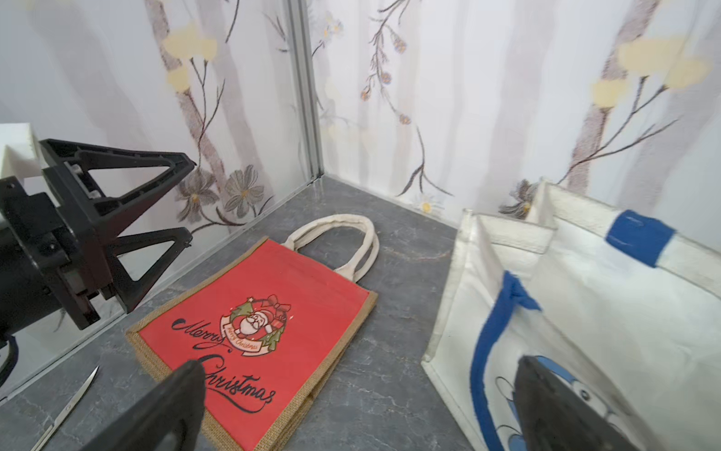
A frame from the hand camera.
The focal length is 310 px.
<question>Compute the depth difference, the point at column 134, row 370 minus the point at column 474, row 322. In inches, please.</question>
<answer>5.5 in</answer>
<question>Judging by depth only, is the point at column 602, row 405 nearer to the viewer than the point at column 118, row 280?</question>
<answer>yes</answer>
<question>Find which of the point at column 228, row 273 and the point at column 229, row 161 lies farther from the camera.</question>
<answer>the point at column 229, row 161</answer>
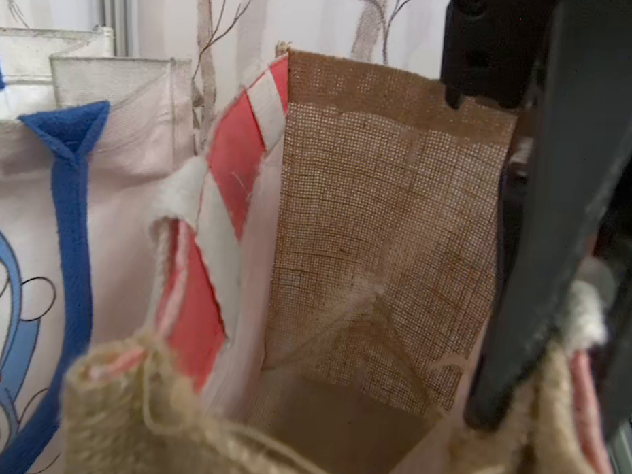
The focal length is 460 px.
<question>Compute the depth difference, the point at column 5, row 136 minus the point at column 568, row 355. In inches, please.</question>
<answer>3.0 in</answer>
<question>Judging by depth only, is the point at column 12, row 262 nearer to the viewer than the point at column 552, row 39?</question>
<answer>no</answer>
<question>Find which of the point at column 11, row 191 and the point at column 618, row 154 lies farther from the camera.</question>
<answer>the point at column 11, row 191</answer>
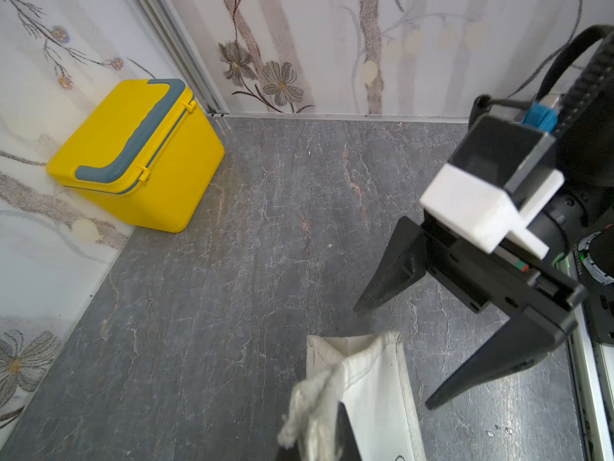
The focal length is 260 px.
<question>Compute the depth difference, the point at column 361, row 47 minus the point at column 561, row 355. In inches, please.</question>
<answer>5.7 in</answer>
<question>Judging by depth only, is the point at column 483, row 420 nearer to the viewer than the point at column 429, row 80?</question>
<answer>yes</answer>
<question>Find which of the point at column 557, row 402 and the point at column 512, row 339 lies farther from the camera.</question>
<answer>the point at column 557, row 402</answer>
